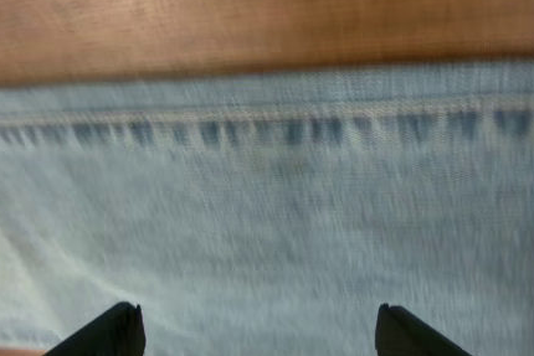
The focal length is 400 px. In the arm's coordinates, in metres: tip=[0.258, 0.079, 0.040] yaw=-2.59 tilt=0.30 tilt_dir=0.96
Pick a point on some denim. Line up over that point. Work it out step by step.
Denim: at (256, 202)
Spot straight below the gripper: (301, 201)
Error right in the image ≈ -0.017 m
Error up in the image ≈ -0.004 m
Image right, in the arm's axes = (cos(yaw), sin(yaw)) = (cos(-2.59), sin(-2.59)) = (-0.852, -0.524)
Image up, in the arm's axes = (-sin(yaw), cos(yaw)) = (0.524, -0.852)
Move = error right × image right + error up × image up = -0.017 × (-0.852, -0.524) + (-0.004) × (0.524, -0.852) = (0.012, 0.012) m
Goal = tip + move = (0.258, 0.079) + (0.012, 0.012) = (0.270, 0.091) m
Distance to move = √(0.012² + 0.012²) = 0.017 m
Lined up to begin with (within 0.02 m)? 0.017 < 0.02, so yes
